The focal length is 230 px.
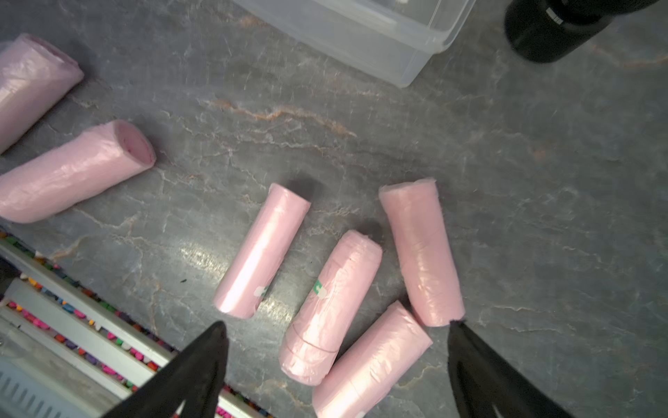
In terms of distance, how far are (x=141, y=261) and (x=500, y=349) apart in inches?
16.55

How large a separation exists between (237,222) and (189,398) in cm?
20.4

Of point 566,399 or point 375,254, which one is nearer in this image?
point 375,254

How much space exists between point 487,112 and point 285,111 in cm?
24.4

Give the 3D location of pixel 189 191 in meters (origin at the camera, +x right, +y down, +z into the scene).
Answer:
(-0.168, -0.014, 0.270)

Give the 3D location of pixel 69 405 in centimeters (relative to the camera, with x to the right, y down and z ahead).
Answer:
(-28.7, 20.3, 25.4)

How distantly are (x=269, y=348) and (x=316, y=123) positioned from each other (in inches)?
9.69

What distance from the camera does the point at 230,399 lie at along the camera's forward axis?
0.259m

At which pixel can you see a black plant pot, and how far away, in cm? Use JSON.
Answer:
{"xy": [552, 29], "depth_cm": 24.1}

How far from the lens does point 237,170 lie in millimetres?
273

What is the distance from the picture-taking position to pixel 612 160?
0.286 meters

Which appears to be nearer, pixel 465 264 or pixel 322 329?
pixel 322 329

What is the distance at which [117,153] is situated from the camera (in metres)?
0.229

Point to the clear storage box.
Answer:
(362, 36)

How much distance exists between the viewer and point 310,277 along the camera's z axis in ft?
0.885

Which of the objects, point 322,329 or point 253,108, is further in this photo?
point 253,108

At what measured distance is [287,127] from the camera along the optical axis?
0.908 ft

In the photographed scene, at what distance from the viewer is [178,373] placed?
0.232 ft

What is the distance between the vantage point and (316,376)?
0.220 meters
